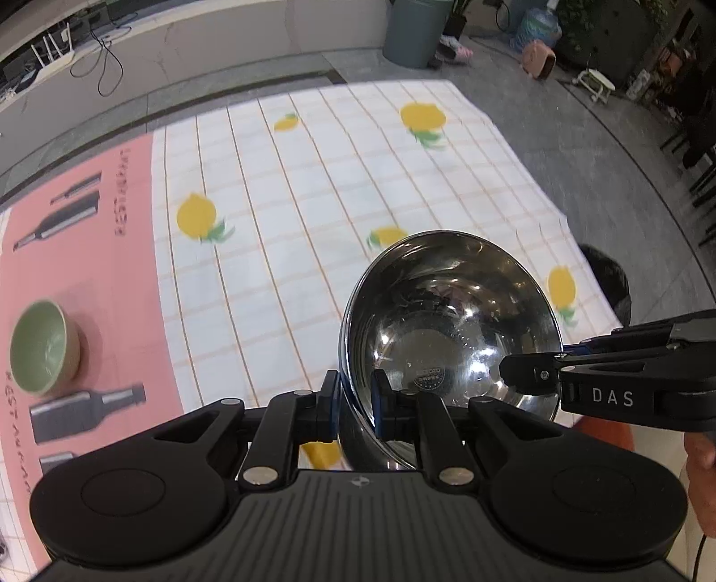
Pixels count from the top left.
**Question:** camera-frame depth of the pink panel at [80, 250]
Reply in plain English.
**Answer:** The camera is separated from the pink panel at [80, 250] by 30.1cm.

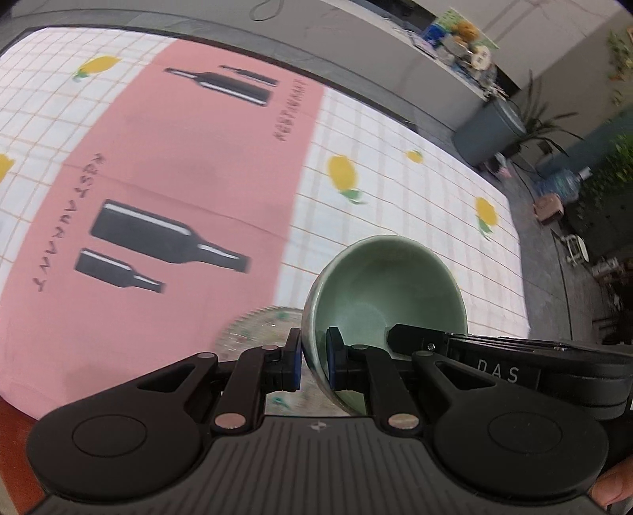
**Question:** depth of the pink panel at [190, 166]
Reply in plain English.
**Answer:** The camera is separated from the pink panel at [190, 166] by 30.7cm.

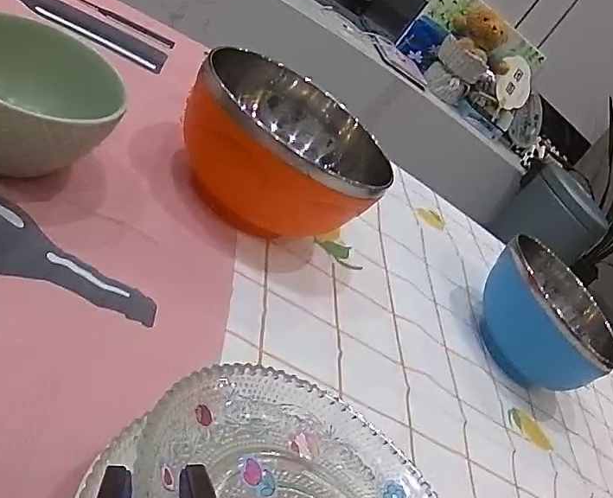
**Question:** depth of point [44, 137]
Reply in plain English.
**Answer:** The camera is separated from point [44, 137] by 25.3cm.

